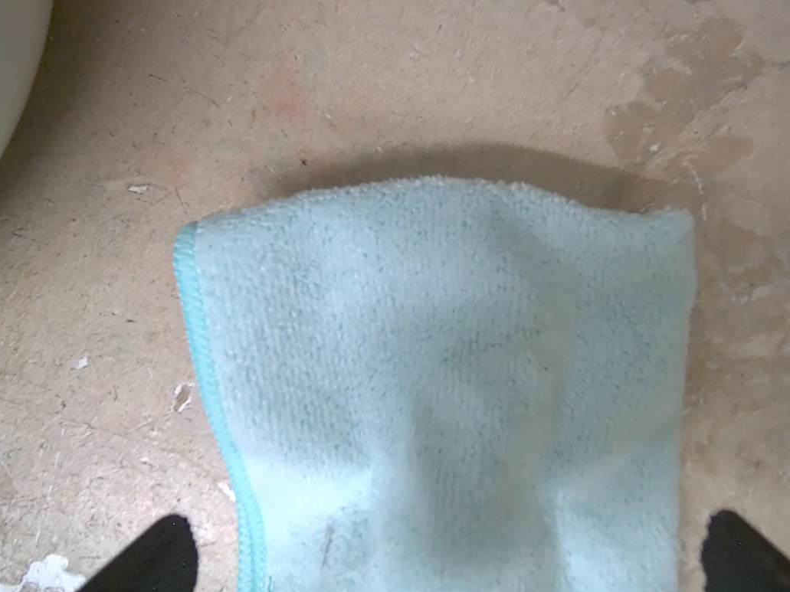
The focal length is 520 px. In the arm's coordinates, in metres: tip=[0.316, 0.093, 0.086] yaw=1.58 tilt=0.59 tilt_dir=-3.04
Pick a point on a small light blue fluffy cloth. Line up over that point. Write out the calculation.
Small light blue fluffy cloth: at (439, 332)
Where the gripper would land: (455, 473)
Error right in the picture ≈ -0.005 m
Error up in the picture ≈ 0.035 m
Picture right, in the arm's axes = (cos(yaw), sin(yaw)) = (cos(1.58), sin(1.58)) = (-0.009, 1.000)
Picture up, in the arm's axes = (-sin(yaw), cos(yaw)) = (-1.000, -0.009)
Move = error right × picture right + error up × picture up = -0.005 × (-0.009, 1.000) + 0.035 × (-1.000, -0.009) = (-0.035, -0.005) m
New position = tip + move = (0.316, 0.093) + (-0.035, -0.005) = (0.281, 0.088) m
Distance to move = √((-0.035)² + (-0.005)²) = 0.035 m
Lined up before the move (within 0.02 m)? 0.035 ≥ 0.02, so no
